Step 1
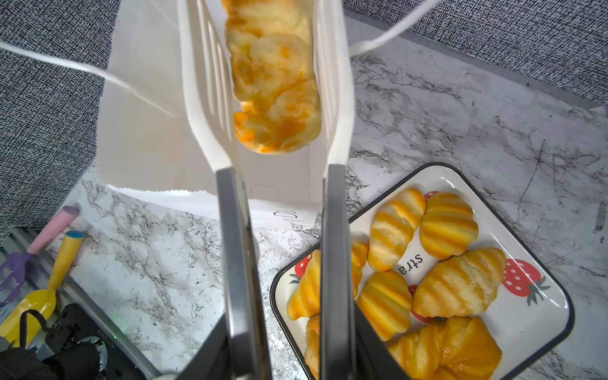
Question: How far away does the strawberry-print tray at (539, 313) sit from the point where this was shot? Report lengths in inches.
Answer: It's about 11.6 in away.

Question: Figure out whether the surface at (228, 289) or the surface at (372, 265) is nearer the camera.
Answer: The surface at (228, 289) is closest.

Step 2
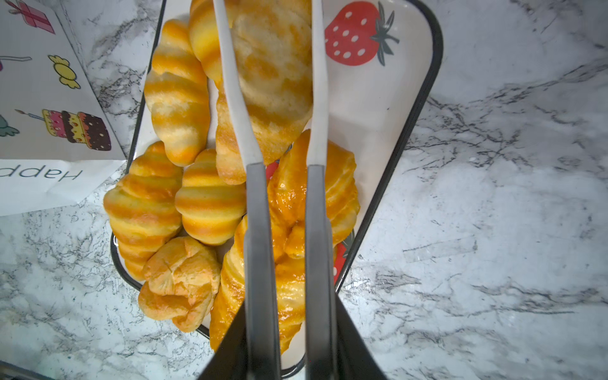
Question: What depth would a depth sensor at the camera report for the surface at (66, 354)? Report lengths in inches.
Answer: It's 13.2 in away.

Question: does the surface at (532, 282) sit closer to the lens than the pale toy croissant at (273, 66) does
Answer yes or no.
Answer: No

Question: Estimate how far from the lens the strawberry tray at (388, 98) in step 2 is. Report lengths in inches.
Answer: Depth: 7.3 in.

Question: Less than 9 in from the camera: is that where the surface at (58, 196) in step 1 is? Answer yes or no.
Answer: No

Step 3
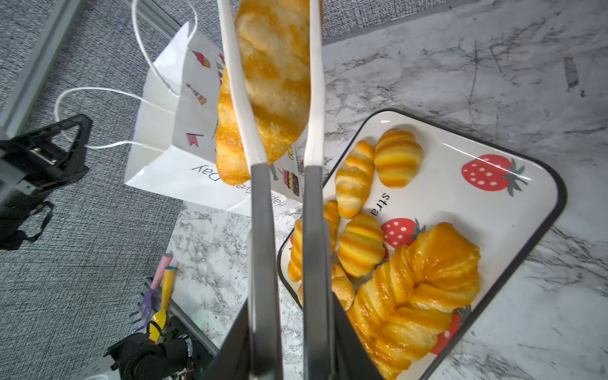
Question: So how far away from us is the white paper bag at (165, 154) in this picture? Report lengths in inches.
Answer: The camera is 9.1 in from the white paper bag at (165, 154).

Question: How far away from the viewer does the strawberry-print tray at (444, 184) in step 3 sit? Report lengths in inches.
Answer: Its depth is about 12.2 in.

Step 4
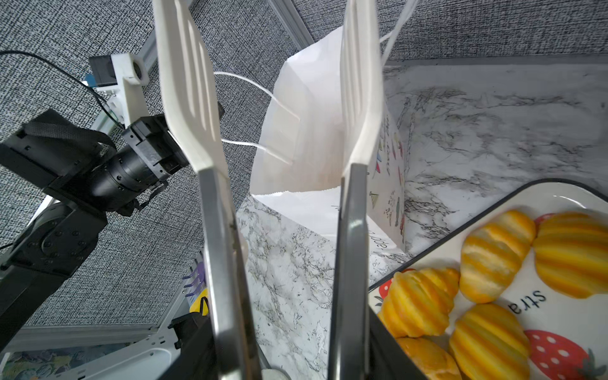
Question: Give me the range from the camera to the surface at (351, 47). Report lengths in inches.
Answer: Estimated at 3.1 in.

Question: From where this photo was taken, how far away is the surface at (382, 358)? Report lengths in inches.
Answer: Close to 2.5 in.

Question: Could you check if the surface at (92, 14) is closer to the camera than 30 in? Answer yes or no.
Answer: Yes

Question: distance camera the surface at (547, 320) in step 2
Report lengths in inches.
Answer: Maybe 6.8 in.

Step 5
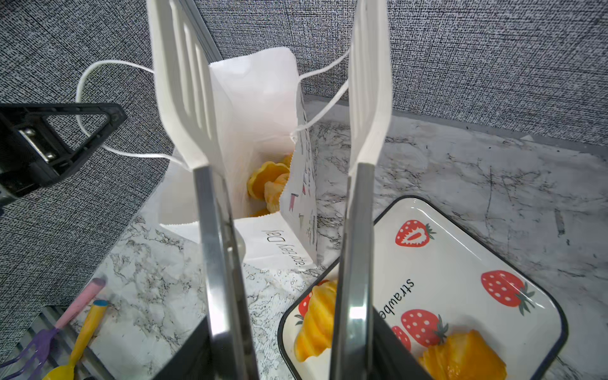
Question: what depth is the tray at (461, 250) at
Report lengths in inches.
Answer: Maybe 14.1 in.

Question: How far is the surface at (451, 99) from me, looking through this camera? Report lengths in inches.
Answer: Around 18.5 in.

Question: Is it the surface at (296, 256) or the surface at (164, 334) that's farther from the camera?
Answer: It's the surface at (164, 334).

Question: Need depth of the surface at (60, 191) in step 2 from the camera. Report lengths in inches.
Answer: Approximately 9.5 in.

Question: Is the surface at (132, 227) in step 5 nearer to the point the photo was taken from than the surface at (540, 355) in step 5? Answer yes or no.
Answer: No

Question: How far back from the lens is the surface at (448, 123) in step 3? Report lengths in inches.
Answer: 13.0 in or so.

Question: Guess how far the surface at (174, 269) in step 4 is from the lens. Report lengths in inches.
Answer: Depth: 27.7 in.

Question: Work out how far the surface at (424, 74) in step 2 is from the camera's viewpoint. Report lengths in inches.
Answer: Roughly 6.6 in from the viewpoint.

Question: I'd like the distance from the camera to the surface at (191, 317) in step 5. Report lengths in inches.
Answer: Maybe 16.2 in.

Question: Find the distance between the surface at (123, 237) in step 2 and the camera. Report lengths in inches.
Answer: Its depth is about 8.4 in.

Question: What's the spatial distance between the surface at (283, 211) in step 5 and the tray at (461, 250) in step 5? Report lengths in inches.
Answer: About 13.9 in.

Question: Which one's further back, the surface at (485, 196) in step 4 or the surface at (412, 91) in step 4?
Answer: Looks like the surface at (412, 91) in step 4.

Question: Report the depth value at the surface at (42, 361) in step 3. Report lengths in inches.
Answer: That's 21.4 in.

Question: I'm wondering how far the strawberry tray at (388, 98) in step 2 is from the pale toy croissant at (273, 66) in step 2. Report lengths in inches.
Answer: roughly 4.9 in

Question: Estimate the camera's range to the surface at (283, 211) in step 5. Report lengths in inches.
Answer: 7.0 in.

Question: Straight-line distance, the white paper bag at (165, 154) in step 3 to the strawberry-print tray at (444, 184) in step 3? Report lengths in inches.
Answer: Roughly 14.5 in in a straight line.

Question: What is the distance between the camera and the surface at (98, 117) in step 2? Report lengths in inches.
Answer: Roughly 10.2 in.

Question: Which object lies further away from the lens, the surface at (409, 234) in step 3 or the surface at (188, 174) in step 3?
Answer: The surface at (409, 234) in step 3, by depth.

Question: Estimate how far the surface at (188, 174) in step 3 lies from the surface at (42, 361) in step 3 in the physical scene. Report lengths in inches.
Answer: 28.6 in or so.

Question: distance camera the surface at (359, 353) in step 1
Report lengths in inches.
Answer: 2.5 in.

